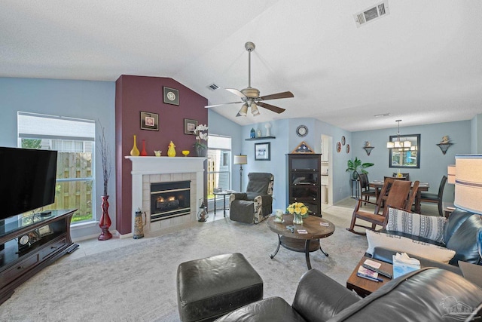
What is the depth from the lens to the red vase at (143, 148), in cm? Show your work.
Opposite edges: (143, 139), (143, 156)
Actual span parallel to the image plane: about 31.3 cm
Span in pixels = 156 - 139 = 17 px
Focal length: about 200 px
Depth = focal length * actual span / span in pixels = 200 * 31.3 / 17 = 368.2 cm
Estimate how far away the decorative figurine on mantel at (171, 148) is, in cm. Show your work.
Opposite edges: (171, 141), (171, 157)
Actual span parallel to the image plane: about 32.2 cm
Span in pixels = 157 - 141 = 16 px
Depth = focal length * actual span / span in pixels = 200 * 32.2 / 16 = 402.5 cm
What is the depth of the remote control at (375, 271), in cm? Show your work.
Opposite edges: (362, 264), (392, 277)
Actual span parallel to the image plane: about 25.6 cm
Span in pixels = sqrt((392 - 362)^2 + (277 - 264)^2) = 33 px
Depth = focal length * actual span / span in pixels = 200 * 25.6 / 33 = 155.2 cm
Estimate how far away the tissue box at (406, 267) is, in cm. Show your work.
Opposite edges: (392, 265), (420, 265)
Actual span parallel to the image plane: about 19.0 cm
Span in pixels = 420 - 392 = 28 px
Depth = focal length * actual span / span in pixels = 200 * 19.0 / 28 = 135.7 cm
